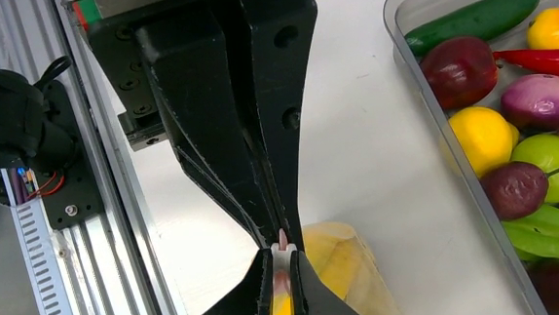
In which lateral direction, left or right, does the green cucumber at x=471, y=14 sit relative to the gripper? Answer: right
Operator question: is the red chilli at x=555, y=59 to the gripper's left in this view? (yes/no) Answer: No
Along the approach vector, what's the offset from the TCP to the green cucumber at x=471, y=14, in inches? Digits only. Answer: 14.8
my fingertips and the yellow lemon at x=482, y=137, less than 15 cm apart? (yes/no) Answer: No
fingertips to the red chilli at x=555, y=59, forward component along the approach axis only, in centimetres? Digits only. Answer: 30.5
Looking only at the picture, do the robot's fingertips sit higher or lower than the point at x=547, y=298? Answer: Higher
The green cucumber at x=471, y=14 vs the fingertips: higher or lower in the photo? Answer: Higher
